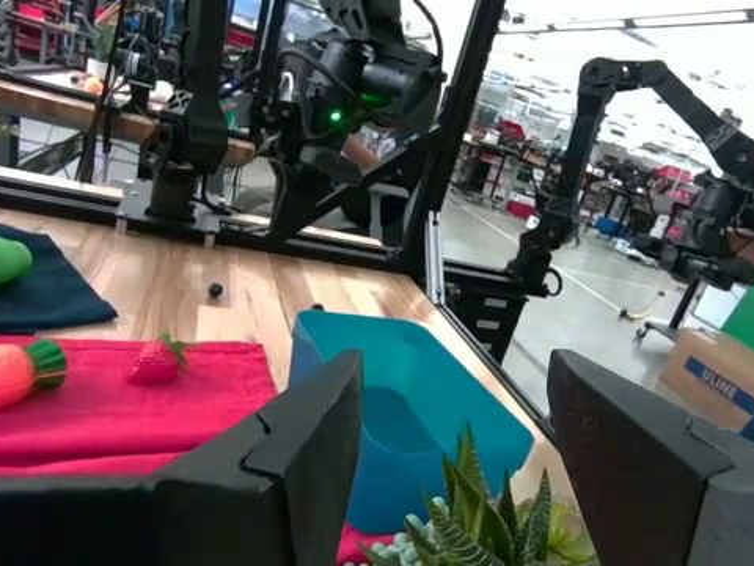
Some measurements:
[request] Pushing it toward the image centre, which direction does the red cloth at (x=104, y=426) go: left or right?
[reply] Right
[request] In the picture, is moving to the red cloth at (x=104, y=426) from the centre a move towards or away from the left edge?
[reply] Towards
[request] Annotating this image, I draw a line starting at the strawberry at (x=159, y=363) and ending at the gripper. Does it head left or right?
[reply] Right
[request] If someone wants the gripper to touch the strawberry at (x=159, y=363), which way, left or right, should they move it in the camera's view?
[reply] Left
